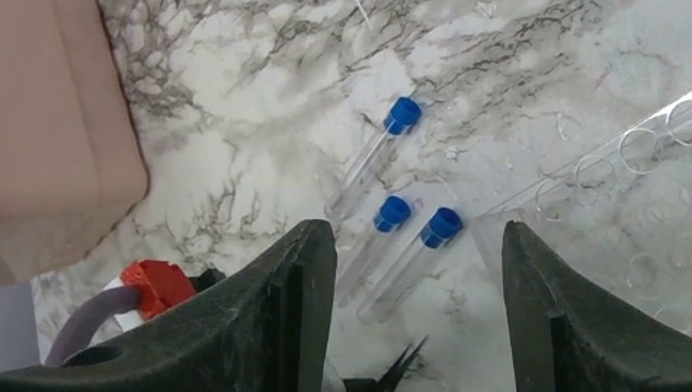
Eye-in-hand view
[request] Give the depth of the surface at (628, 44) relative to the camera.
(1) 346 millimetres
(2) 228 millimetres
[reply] 2
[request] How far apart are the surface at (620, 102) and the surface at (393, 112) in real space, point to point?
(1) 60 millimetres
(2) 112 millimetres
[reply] 2
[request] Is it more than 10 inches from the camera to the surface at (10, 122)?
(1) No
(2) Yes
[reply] 2
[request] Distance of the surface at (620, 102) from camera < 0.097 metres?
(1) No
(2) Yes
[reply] 1
